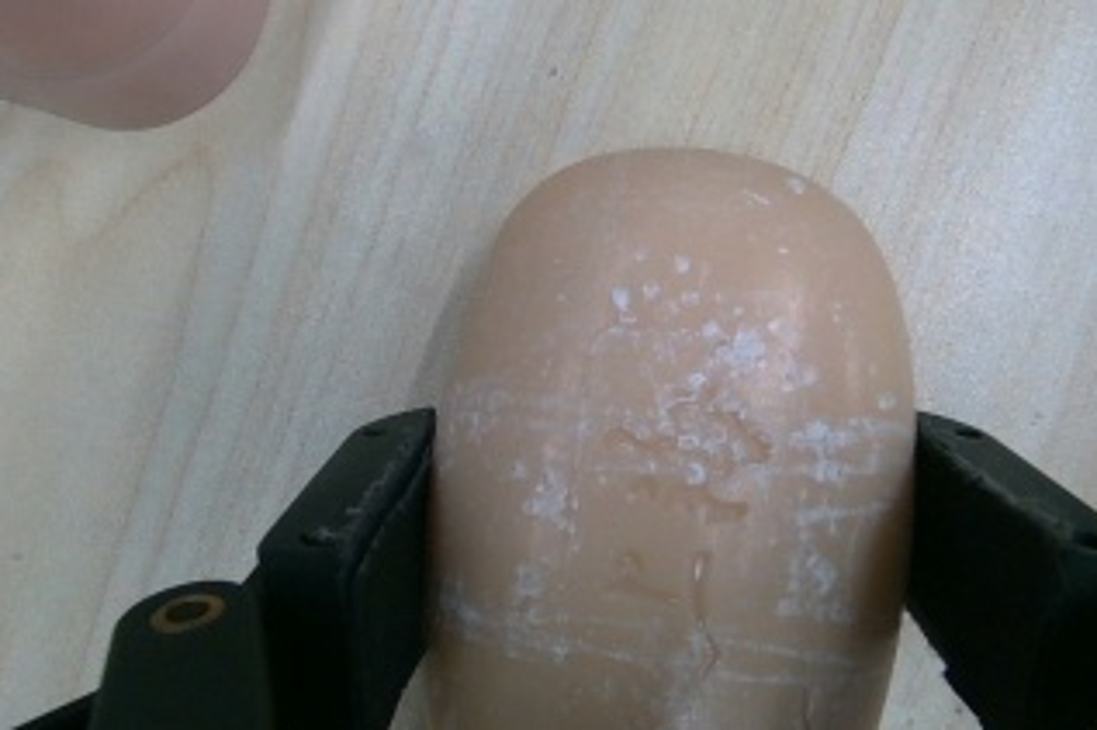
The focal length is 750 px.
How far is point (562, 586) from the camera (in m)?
0.072
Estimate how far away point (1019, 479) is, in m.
0.075
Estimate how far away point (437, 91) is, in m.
0.109
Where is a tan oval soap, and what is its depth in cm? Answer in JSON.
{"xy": [680, 420], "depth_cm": 7.2}
